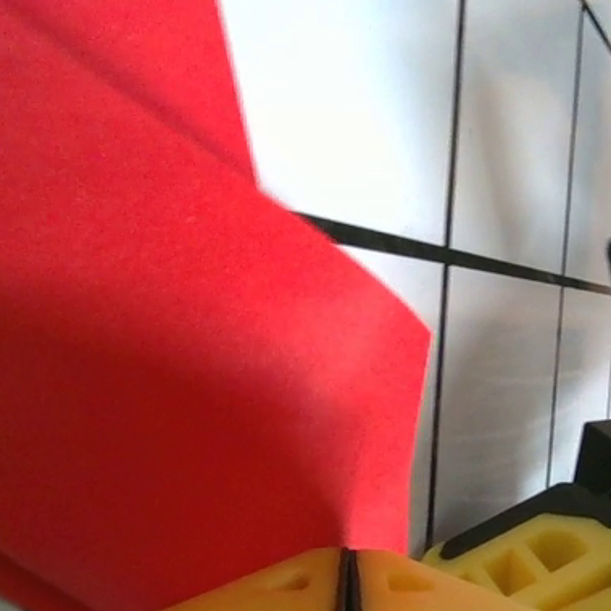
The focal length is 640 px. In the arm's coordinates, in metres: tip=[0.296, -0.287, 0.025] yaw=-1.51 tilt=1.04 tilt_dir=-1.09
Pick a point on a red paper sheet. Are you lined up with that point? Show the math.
Red paper sheet: at (120, 389)
Going straight down, the gripper lands at: (271, 554)
Gap right in the image ≈ -0.027 m
Gap up in the image ≈ 0.030 m
Image right, in the arm's axes = (cos(yaw), sin(yaw)) = (cos(-1.51), sin(-1.51)) = (0.061, -0.998)
Image up, in the arm's axes = (-sin(yaw), cos(yaw)) = (0.998, 0.061)
Move = gap right * image right + gap up * image up = -0.027 * (0.061, -0.998) + 0.030 * (0.998, 0.061) = (0.028, 0.029) m
Target = tip + move = (0.296, -0.287) + (0.028, 0.029) = (0.324, -0.258) m
Length of the move = sqrt(0.028^2 + 0.029^2) = 0.040 m
Lined up (within 0.02 m)? 0.040 >= 0.02, so no
